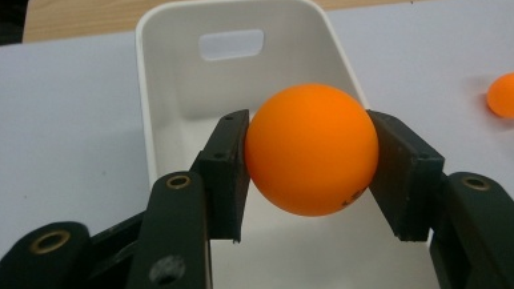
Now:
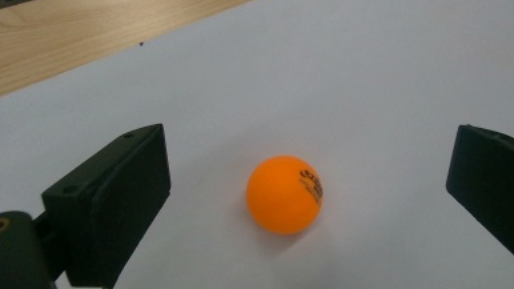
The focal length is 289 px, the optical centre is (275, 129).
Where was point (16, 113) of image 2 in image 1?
[349, 19]
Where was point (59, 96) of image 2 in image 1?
[369, 17]
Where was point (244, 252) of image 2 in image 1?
[477, 123]
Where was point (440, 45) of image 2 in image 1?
out of view
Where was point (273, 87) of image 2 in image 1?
[493, 48]
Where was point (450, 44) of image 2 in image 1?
out of view
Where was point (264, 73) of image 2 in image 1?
[487, 39]
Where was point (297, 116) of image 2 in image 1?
[509, 68]
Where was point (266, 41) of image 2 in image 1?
[489, 21]
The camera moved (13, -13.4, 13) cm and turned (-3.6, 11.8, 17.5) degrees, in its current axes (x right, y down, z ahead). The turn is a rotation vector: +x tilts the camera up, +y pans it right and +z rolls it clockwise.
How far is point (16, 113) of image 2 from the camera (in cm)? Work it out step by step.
Match in image 1: (349, 19)
Lens distortion: small
With the camera's turn undone = (349, 19) rotated by (3.6, -11.8, -17.5) degrees = (251, -8)
Disparity in x = 251 − 16 = 235 px
Pixels from centre = 251 − 275 = -24 px
Depth = (focal length × move right − pixels from centre × move ahead) ÷ disparity = (289 × 13 − (-24) × 13) ÷ 235 = (3757 − (-312)) ÷ 235 = 4069 ÷ 235 = 17.3 cm
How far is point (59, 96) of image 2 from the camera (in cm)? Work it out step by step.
Match in image 1: (369, 17)
Lens distortion: small
With the camera's turn undone = (369, 17) rotated by (3.6, -11.8, -17.5) degrees = (269, -15)
Disparity in x = 269 − 59 = 210 px
Pixels from centre = 269 − 275 = -6 px
Depth = (focal length × move right − pixels from centre × move ahead) ÷ disparity = (289 × 13 − (-6) × 13) ÷ 210 = (3757 − (-78)) ÷ 210 = 3835 ÷ 210 = 18.3 cm
